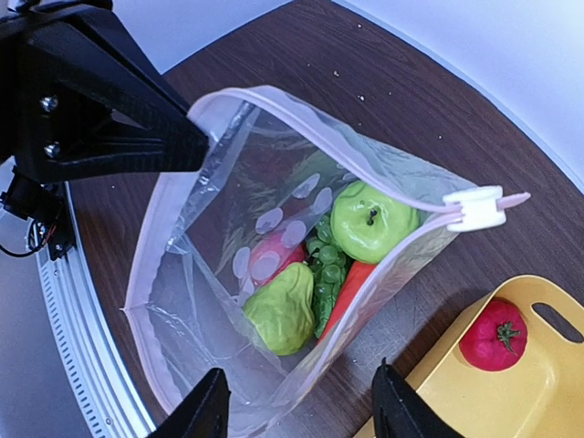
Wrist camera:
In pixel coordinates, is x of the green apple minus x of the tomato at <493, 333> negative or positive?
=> Negative.
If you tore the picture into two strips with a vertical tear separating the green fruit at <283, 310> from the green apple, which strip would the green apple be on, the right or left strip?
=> Right.
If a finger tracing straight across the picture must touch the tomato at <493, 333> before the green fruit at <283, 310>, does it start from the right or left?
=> Right.
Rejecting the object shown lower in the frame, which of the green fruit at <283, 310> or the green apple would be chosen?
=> The green apple.
